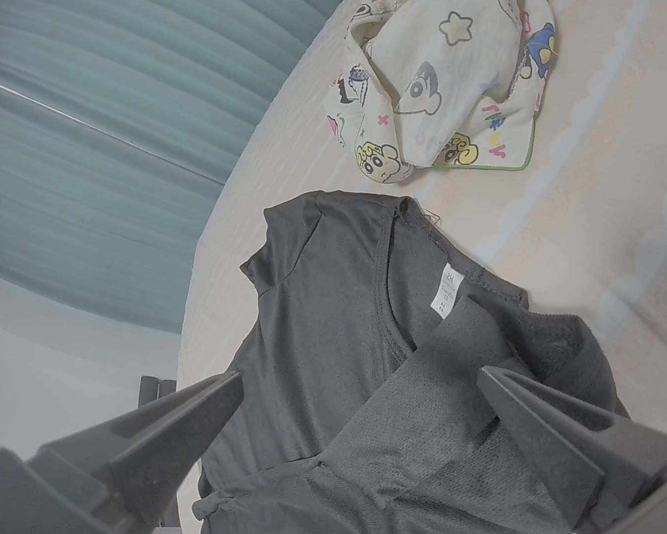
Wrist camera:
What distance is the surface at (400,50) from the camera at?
About 13.8 cm.
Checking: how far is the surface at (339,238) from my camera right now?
About 25.6 cm.
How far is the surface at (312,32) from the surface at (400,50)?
About 153.7 cm.
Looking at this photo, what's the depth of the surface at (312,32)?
About 111.9 cm.
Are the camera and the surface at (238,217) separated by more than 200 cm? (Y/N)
N.
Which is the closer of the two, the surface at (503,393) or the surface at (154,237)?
The surface at (503,393).
